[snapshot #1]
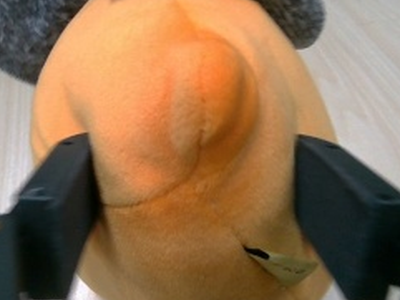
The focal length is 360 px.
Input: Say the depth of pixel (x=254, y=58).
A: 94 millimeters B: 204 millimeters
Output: A
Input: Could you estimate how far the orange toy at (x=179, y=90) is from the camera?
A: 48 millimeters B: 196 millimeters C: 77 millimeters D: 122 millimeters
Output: C
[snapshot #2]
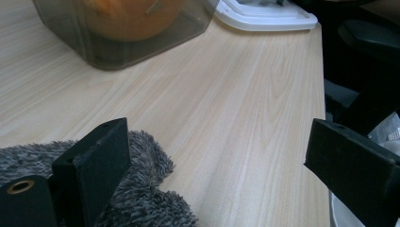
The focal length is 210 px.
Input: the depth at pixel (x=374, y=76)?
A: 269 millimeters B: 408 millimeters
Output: B
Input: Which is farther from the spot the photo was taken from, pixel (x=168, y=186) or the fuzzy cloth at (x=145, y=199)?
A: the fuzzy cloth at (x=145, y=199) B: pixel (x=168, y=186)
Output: B
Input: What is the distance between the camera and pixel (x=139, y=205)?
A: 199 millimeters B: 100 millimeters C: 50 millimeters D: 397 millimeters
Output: B
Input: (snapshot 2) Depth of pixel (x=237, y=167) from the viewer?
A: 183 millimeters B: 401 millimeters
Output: A
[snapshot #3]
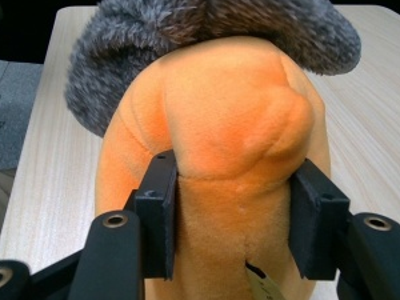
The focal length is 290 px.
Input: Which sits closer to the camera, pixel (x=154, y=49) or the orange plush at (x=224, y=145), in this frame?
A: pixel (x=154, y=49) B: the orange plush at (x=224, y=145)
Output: B
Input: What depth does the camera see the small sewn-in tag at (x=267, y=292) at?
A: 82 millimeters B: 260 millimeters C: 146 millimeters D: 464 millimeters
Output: A
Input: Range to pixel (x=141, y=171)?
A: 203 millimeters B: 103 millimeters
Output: B
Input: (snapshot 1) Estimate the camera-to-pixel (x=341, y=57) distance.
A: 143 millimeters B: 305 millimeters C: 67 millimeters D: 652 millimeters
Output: B
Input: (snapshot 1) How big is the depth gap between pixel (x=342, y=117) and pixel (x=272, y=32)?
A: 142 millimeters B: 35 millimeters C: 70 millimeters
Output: A
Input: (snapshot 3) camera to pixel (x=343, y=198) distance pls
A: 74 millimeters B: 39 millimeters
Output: A
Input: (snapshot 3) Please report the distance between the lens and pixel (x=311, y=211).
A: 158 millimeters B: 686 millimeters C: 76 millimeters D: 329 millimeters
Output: C
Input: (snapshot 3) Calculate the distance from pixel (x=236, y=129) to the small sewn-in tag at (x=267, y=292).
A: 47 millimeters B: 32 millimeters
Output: A
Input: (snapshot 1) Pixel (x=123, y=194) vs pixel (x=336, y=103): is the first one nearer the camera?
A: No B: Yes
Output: B
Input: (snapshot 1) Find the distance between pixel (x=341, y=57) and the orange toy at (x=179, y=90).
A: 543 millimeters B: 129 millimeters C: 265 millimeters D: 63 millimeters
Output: C
